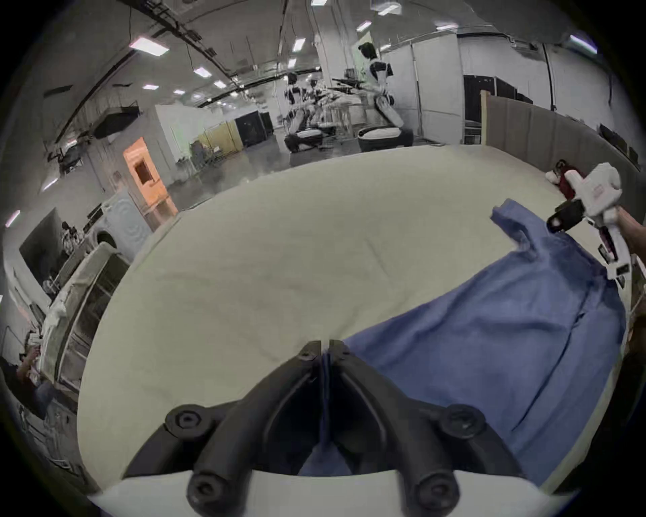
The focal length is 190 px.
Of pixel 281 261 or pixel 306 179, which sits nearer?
pixel 281 261

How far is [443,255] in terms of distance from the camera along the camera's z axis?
0.268 meters

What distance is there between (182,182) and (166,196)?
95.8 centimetres

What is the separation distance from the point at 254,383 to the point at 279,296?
0.429ft

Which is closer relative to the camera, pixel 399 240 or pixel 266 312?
pixel 266 312

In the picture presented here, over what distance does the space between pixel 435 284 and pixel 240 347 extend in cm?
28.0

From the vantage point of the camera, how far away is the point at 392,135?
1.895 meters

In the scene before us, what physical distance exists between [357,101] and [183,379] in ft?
12.621

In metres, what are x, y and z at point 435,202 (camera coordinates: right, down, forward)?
(0.260, -0.132, 0.383)

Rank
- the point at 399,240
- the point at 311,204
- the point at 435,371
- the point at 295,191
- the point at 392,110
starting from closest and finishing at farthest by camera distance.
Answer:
the point at 435,371, the point at 399,240, the point at 311,204, the point at 295,191, the point at 392,110

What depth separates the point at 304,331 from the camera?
228 mm

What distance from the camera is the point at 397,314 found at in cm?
21.8

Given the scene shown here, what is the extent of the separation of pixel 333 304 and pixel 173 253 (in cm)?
53.3

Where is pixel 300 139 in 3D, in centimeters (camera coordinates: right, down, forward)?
(-39.5, -211.7, 294.8)

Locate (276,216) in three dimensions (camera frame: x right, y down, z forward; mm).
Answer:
(-118, -109, 468)

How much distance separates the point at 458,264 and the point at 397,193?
25.8 centimetres

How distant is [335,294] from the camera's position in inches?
10.26

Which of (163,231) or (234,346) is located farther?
(163,231)

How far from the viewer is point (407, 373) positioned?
0.448 feet

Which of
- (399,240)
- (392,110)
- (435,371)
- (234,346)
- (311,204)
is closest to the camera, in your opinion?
(435,371)

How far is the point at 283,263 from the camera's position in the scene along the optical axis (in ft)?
1.082

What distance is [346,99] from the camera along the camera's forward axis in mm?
2647

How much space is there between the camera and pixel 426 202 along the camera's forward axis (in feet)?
1.272
